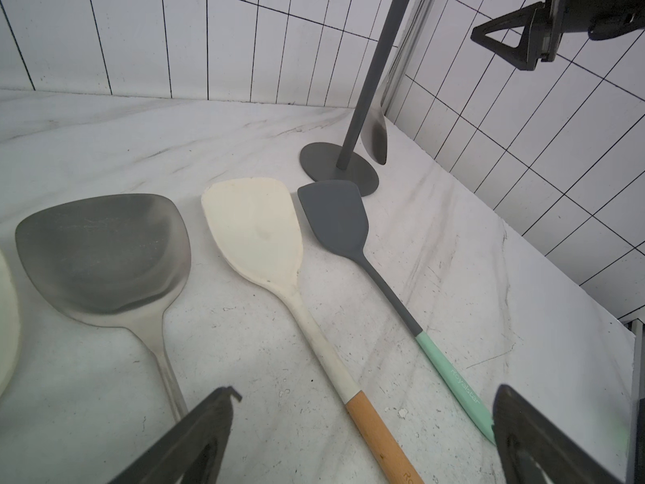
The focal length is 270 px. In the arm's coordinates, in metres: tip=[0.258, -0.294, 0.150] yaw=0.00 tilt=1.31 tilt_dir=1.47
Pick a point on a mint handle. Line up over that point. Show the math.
Mint handle: at (457, 388)
Going straight down, the gripper lands at: (279, 473)
Gap right in the picture ≈ 0.158 m
Gap up in the picture ≈ 0.067 m
Picture right, in the arm's axes = (cos(yaw), sin(yaw)) = (cos(0.00), sin(0.00)) = (1.000, 0.000)
Picture up, in the arm's axes = (-sin(yaw), cos(yaw)) = (0.000, 1.000)
Move = gap right × picture right + gap up × picture up = 0.158 × (1.000, 0.000) + 0.067 × (0.000, 1.000) = (0.158, 0.067) m
Goal = tip + move = (0.258, -0.294) + (0.158, 0.067) = (0.416, -0.227) m
Distance to move = √(0.158² + 0.067²) = 0.172 m
Lined up already (within 0.02 m)? 0.172 ≥ 0.02, so no
